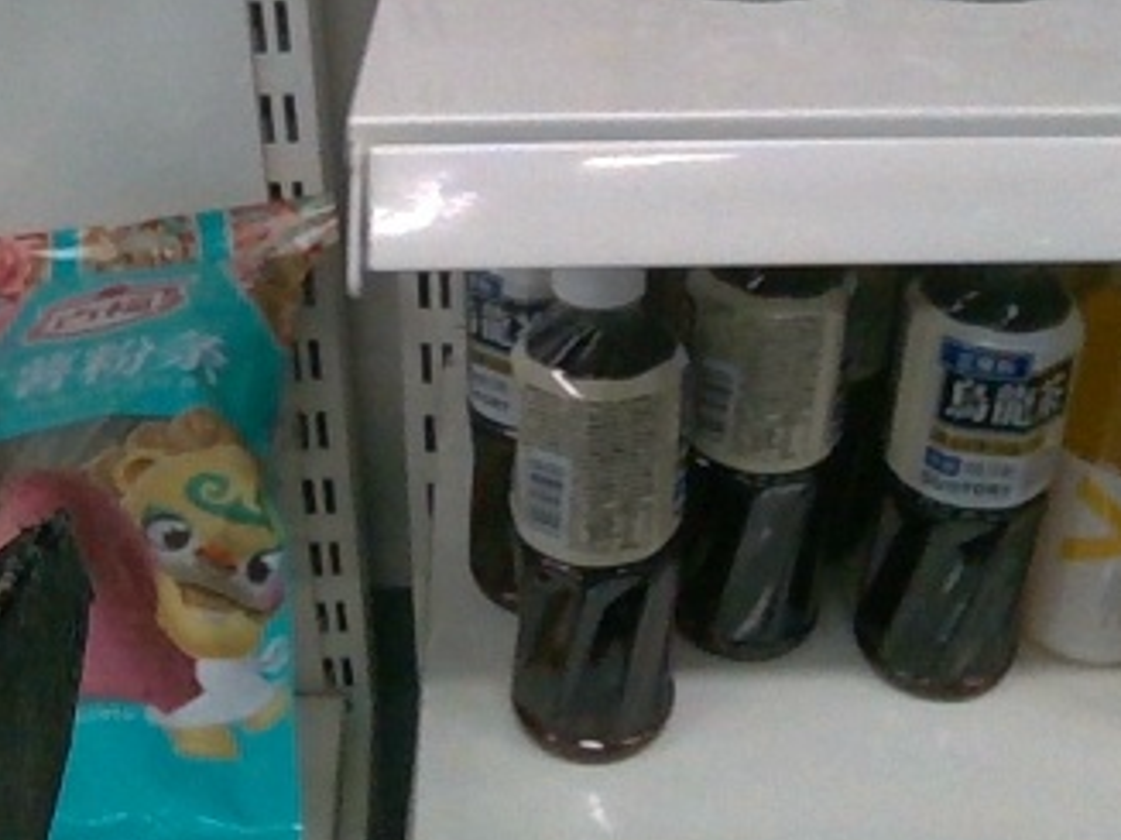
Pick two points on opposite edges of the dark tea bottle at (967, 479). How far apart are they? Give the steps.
Physical span ≈ 5.4 cm
Opposite edges: (890, 467), (1042, 492)
Span in the image = √((1042 − 890)² + (492 − 467)²) = 154 px
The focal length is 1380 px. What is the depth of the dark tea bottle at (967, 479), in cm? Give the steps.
Depth = focal length × physical span / span in the image = 1380 × 5.4 / 154 = 48.4 cm
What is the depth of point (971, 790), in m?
0.52
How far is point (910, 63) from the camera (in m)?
0.35
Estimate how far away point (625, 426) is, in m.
0.45
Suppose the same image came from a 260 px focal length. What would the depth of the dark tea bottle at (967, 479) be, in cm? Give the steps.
Depth = focal length × physical span / span in the image = 260 × 5.4 / 154 = 9.1 cm
